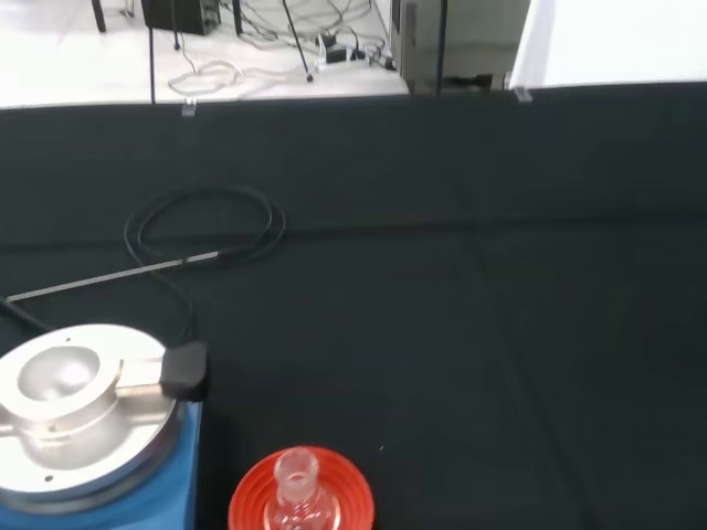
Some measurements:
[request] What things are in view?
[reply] Silver metal device, blue base, metal rod, black cable, red dish, clear glass flask, black cloth, white cables.
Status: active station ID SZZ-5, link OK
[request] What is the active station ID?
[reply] The active station ID is SZZ-5.
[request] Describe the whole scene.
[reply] A black cloth covers most of the view, with a silver metal device on a blue base at the lower left and a glass flask in a red holder near the bottom. A thin metal rod and a looped black cable lie behind the device. Beyond the cloth, cables and thin dark legs are visible on a bright floor.
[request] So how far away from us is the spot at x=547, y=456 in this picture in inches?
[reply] 21.2 inches
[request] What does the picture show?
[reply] A black-covered surface holds a silver metal device on a blue base and a clear glass flask in a round red holder.
